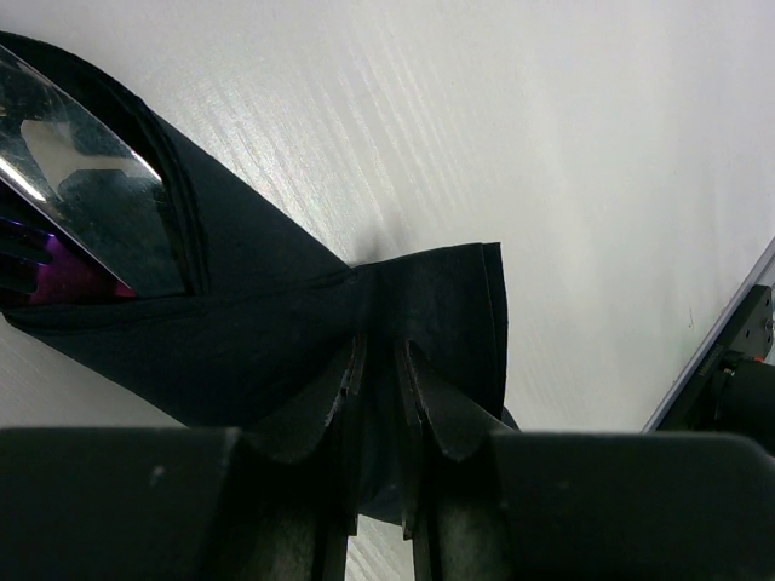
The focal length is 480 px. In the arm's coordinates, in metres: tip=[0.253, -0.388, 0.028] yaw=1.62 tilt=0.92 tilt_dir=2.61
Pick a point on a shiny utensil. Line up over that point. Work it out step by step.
Shiny utensil: pixel (70, 168)
Where the gripper would land: (377, 351)
Gap right in the picture ≈ -0.077 m
Gap up in the picture ≈ 0.052 m
Picture right, in the arm's axes = (cos(yaw), sin(yaw)) = (cos(1.62), sin(1.62)) = (-0.049, 0.999)
Picture up, in the arm's axes = (-sin(yaw), cos(yaw)) = (-0.999, -0.049)
Move = gap right × picture right + gap up × picture up = -0.077 × (-0.049, 0.999) + 0.052 × (-0.999, -0.049) = (-0.048, -0.079) m
Target = tip + move = (0.253, -0.388) + (-0.048, -0.079) = (0.205, -0.467) m
Length of the move = √((-0.048)² + (-0.079)²) = 0.092 m
Lined up before moving (within 0.02 m)? 0.092 ≥ 0.02, so no
